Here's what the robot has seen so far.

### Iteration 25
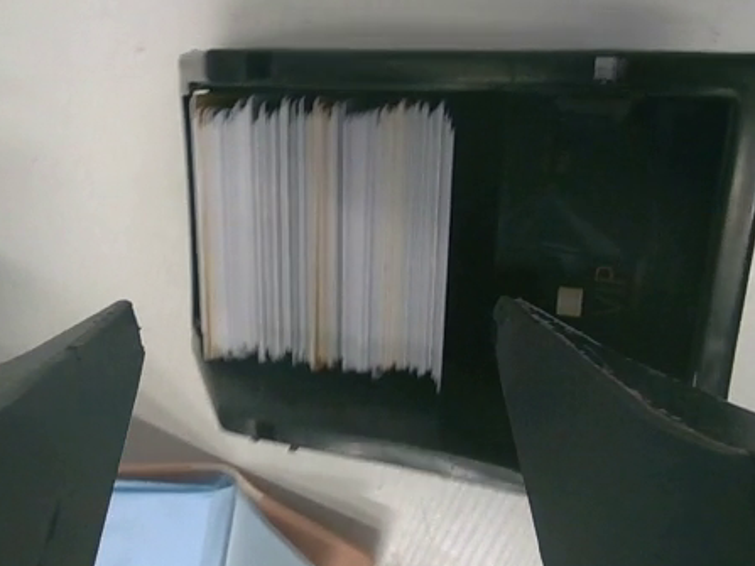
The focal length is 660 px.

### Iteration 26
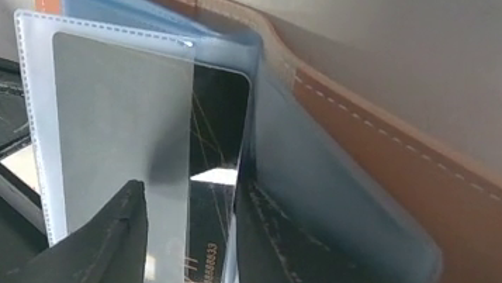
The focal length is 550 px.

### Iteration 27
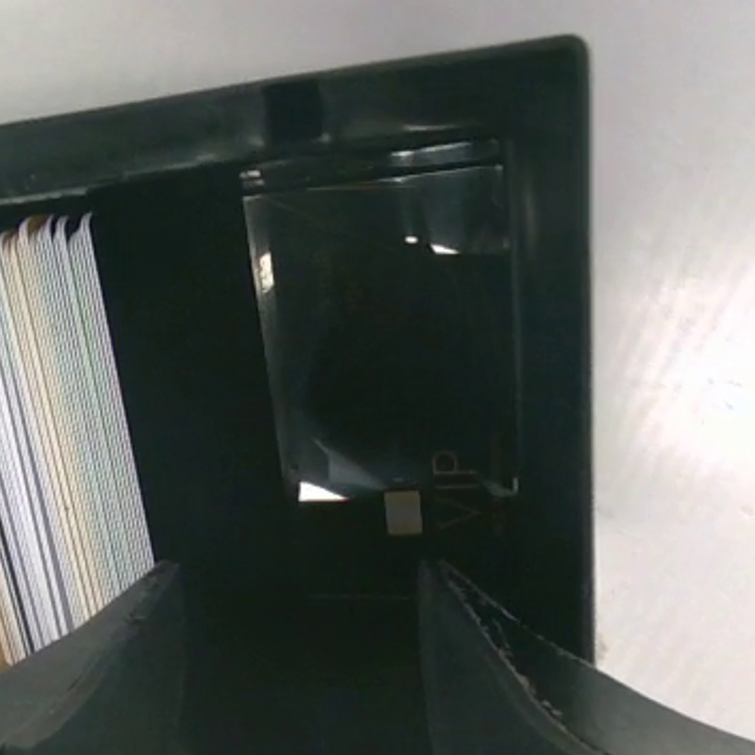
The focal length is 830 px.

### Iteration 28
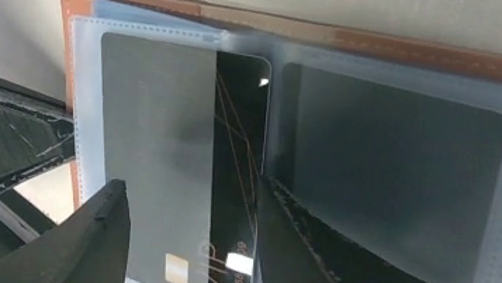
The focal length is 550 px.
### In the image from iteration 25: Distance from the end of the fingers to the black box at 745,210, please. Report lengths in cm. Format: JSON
{"result_cm": 10.1}

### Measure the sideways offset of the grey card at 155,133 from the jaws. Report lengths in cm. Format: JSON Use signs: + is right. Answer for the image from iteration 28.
{"right_cm": -1.2}

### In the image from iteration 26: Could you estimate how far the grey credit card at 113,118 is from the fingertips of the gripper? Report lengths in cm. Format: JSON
{"result_cm": 3.0}

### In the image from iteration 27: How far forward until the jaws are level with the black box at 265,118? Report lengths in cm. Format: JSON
{"result_cm": 3.4}

